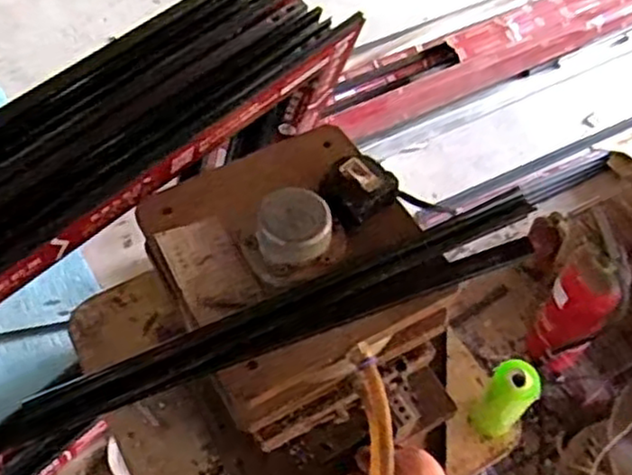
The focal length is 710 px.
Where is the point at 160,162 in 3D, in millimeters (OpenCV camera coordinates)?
(-141, -68, 636)

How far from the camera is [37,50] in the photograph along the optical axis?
237.4 centimetres

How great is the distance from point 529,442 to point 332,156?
4.080 ft

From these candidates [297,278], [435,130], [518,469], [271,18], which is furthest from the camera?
[435,130]

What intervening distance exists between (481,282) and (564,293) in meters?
0.321

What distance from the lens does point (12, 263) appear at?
1.841 ft

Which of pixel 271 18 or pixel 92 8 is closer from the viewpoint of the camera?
pixel 271 18

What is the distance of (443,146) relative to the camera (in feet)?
6.898

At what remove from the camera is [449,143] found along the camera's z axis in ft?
6.918

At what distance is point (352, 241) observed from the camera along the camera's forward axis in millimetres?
615

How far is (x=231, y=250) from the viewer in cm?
61.2

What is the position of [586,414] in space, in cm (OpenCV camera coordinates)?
(66.0, 43.1, 176.4)

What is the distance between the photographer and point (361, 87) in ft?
7.482

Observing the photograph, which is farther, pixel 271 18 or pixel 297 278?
pixel 271 18

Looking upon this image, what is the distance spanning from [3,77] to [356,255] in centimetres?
207.0

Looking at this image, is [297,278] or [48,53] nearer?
[297,278]

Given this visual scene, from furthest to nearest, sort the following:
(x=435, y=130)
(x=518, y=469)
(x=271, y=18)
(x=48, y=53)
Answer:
(x=48, y=53), (x=435, y=130), (x=518, y=469), (x=271, y=18)

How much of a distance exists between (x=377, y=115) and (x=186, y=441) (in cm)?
146.3

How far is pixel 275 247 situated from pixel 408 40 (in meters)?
1.958

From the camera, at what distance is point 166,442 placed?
780 mm

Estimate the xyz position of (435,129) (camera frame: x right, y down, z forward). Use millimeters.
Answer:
(353, -318, 2109)

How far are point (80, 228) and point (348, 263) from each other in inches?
9.04

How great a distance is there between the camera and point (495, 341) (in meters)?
1.801
